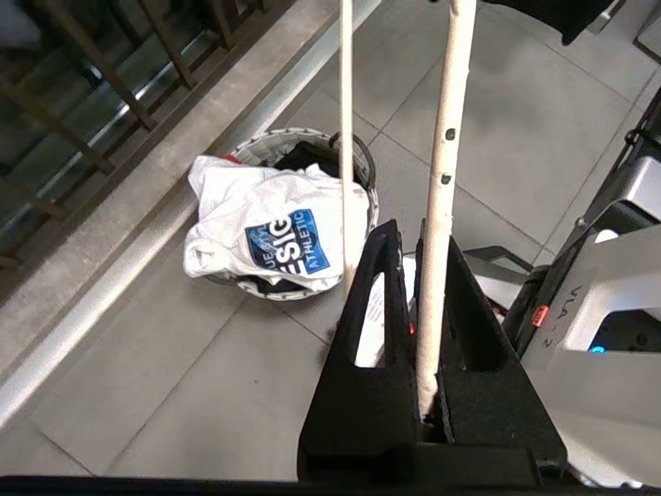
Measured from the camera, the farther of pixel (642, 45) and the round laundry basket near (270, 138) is pixel (642, 45).
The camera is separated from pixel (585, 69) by 142 cm.
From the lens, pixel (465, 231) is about 131 cm away.
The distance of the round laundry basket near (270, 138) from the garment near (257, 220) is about 21 cm.
